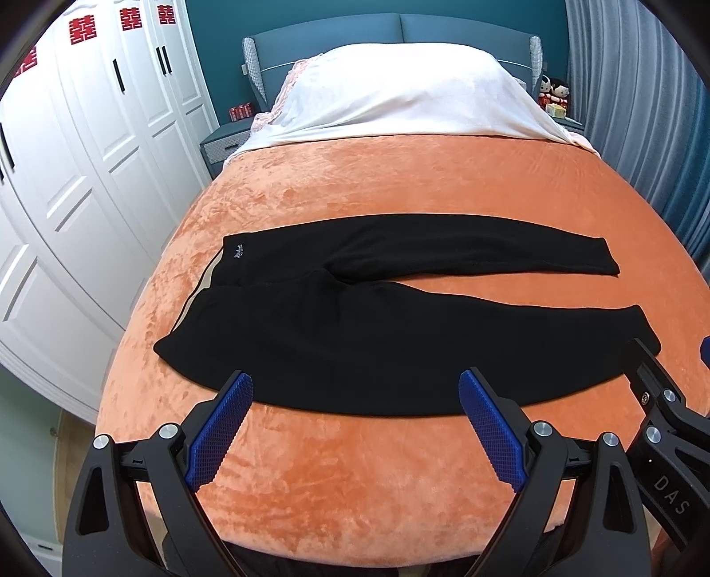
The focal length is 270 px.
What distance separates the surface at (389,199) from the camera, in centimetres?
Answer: roughly 61.6 cm
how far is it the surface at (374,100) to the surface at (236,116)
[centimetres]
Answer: roughly 134.3 cm
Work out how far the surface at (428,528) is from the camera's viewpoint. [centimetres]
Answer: roughly 22.1 cm
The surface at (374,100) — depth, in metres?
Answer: roughly 0.869 m
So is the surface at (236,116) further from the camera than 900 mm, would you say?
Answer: yes
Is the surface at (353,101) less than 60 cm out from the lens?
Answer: no
